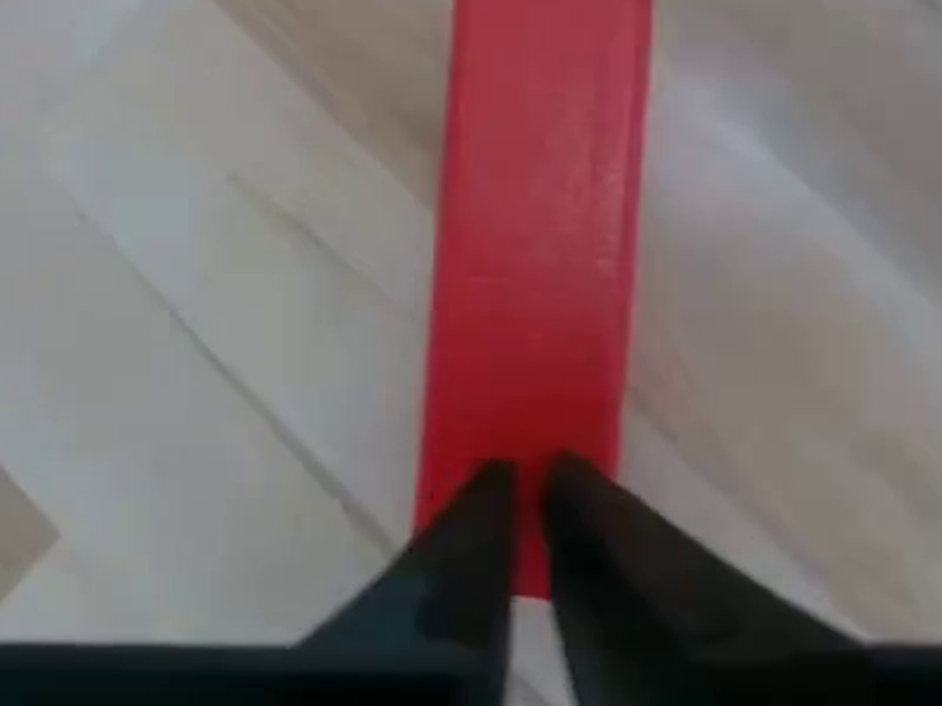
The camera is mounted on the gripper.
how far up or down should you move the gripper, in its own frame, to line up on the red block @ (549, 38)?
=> Up 2.4 inches.
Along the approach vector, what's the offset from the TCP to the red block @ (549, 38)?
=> Approx. 0.4 inches.
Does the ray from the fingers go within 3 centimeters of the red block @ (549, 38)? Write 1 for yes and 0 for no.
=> 0
